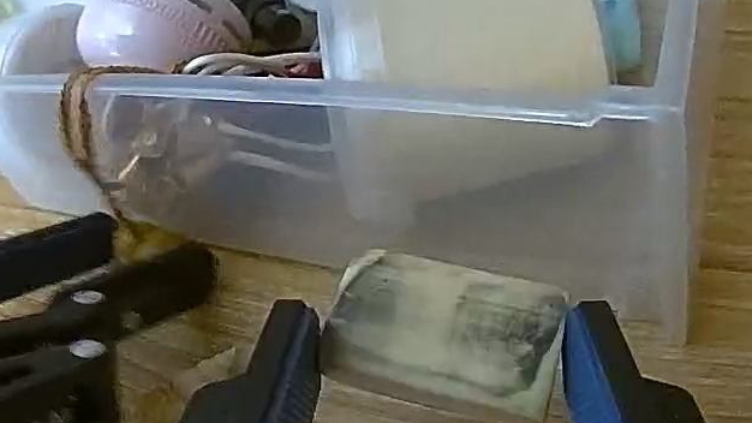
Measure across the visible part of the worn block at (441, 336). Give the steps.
True size ≈ 2.3 cm
Edge pixels: (427, 405), (457, 264)
Size in pixels = sqrt((457 - 427)^2 + (405 - 264)^2) = 144 px
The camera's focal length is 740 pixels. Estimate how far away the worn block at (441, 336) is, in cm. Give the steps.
Depth = focal length * true size / size in pixels = 740 * 2.3 / 144 = 11.8 cm
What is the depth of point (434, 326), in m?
0.114
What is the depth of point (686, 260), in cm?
14.3
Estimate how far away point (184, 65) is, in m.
0.218
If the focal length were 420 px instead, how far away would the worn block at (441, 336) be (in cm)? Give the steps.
Depth = focal length * true size / size in pixels = 420 * 2.3 / 144 = 6.7 cm
